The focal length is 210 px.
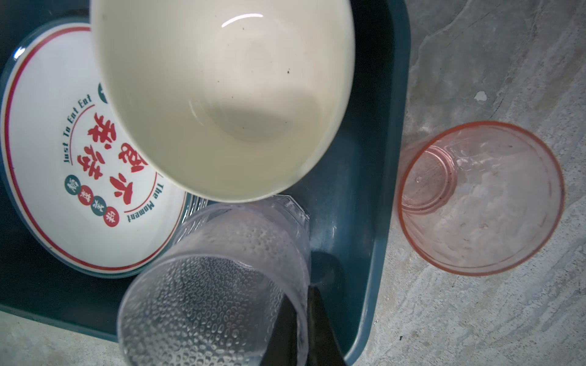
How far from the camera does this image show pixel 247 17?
0.117 m

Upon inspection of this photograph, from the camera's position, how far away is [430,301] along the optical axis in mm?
191

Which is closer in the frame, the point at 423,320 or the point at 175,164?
the point at 175,164

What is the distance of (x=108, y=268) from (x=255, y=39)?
22.1 cm

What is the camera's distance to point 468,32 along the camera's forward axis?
0.158 meters

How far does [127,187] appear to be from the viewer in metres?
0.188

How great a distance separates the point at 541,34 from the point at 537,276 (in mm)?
181

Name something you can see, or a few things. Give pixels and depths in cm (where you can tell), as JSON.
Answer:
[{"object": "cream bowl", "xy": [222, 95], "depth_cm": 13.6}, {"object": "pink glass", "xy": [478, 196]}]

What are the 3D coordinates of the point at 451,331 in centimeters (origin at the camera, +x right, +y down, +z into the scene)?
(14.0, 13.2, 19.2)

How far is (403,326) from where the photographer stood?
7.79 inches

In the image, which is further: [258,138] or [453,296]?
[453,296]

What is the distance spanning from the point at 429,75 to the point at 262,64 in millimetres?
132

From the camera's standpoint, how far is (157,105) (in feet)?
0.357

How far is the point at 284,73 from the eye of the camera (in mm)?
131

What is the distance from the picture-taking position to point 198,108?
5.00 inches

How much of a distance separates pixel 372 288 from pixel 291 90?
124 mm

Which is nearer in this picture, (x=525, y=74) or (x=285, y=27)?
(x=285, y=27)

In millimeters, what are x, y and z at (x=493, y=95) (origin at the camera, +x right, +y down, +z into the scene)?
(150, -62, 161)
